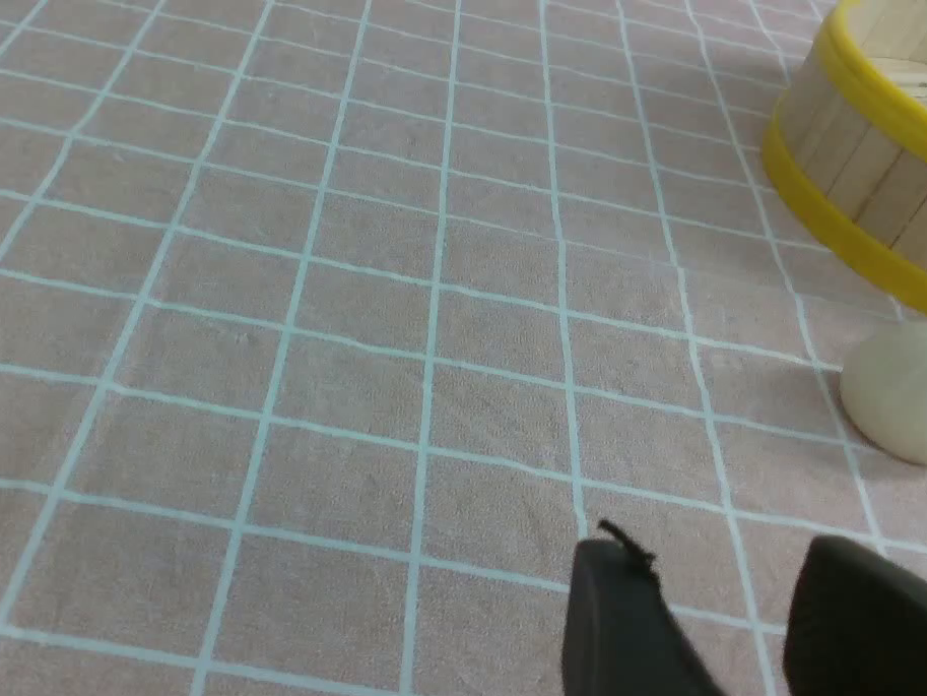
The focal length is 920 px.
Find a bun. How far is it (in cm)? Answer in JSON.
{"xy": [925, 393], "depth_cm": 29.8}
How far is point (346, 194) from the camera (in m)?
0.356
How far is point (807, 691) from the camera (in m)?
0.109
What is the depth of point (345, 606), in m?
0.230
